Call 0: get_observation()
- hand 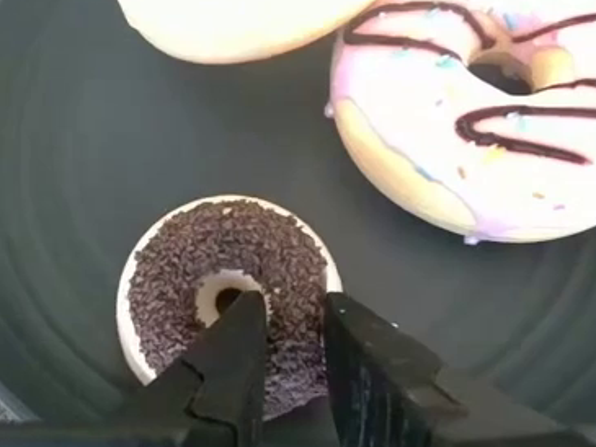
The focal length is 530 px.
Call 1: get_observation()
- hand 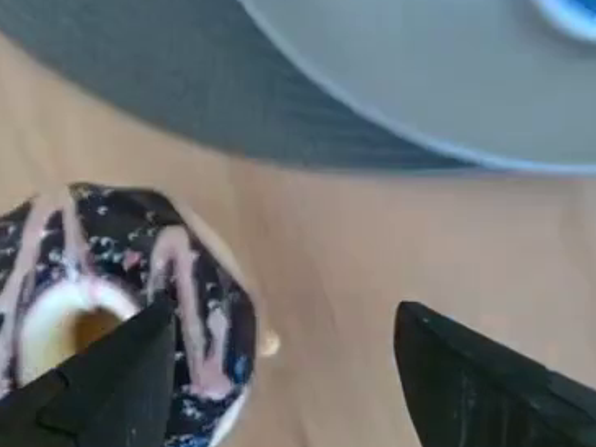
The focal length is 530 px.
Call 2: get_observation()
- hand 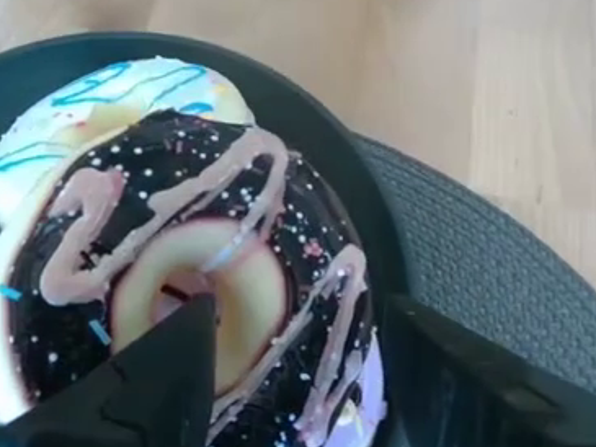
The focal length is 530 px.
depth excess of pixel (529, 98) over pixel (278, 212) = 115 mm.
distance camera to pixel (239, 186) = 108 mm.
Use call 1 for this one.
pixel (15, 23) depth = 152 mm.
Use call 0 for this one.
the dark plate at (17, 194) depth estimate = 133 mm.
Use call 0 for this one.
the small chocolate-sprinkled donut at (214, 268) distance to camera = 109 mm.
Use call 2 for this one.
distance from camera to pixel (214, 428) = 99 mm.
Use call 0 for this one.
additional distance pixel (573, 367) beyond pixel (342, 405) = 27 mm.
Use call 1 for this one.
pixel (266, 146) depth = 151 mm.
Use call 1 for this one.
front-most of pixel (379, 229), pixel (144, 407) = Pixel (144, 407).
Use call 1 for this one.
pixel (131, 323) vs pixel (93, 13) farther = Pixel (93, 13).
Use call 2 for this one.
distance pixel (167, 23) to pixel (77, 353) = 186 mm.
